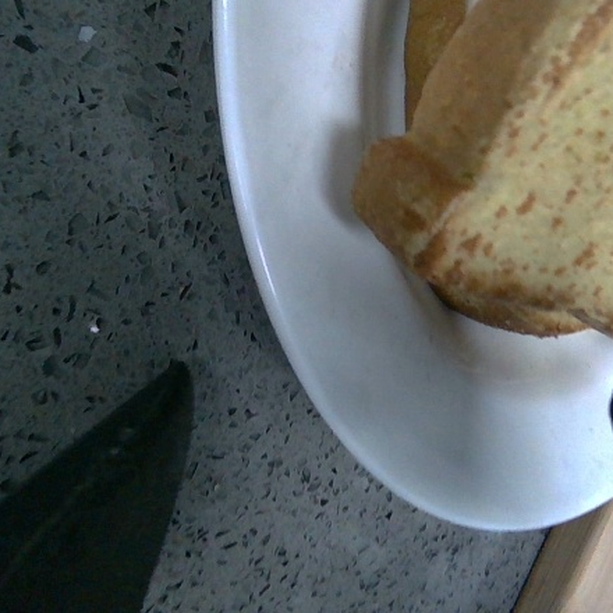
From fingertips to the wooden board seen at (596, 563), what's the distance? In cm, please. Answer: about 13.3 cm
I'm aiming for the white plate seen at (482, 424): left or right from here? Answer: right
How far off is the bread seen at (591, 167) from the hand's fingertips? In cm, please. Answer: about 5.0 cm
Q: Based on the wrist camera image, which vertical direction must the end effector shift to point directly at the white plate seen at (482, 424)? Answer: down
